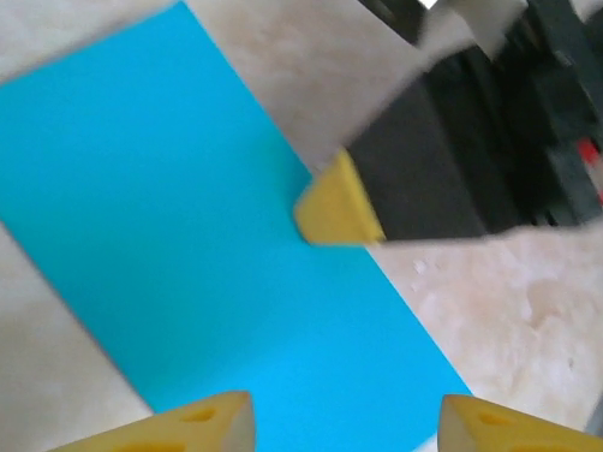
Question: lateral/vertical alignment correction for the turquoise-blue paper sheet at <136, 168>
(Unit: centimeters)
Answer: Left by 8.3cm and up by 1.7cm

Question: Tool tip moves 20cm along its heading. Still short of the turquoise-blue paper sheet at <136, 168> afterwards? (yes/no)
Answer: No

